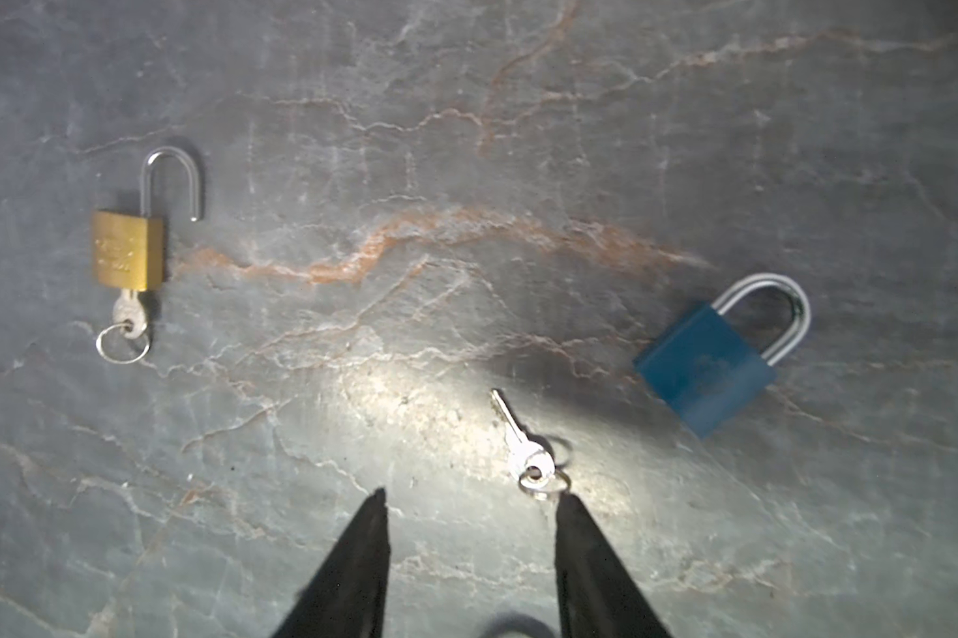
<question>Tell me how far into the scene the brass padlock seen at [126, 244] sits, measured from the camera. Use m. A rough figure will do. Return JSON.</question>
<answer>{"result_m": 0.15}</answer>
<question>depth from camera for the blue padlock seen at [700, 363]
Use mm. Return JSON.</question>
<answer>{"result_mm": 111}</answer>
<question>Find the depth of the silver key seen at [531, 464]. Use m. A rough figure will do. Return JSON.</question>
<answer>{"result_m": 0.14}</answer>
